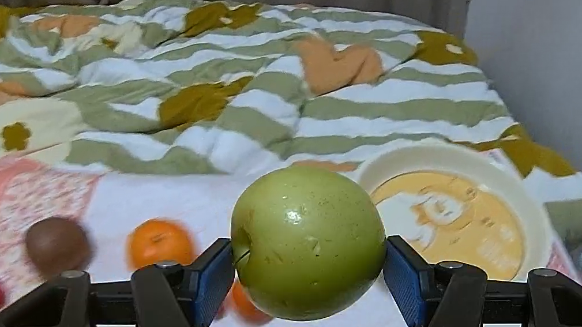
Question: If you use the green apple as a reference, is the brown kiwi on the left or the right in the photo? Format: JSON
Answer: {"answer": "left"}

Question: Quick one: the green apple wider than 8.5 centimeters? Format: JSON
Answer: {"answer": false}

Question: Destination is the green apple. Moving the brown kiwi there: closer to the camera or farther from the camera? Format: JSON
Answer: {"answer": "closer"}

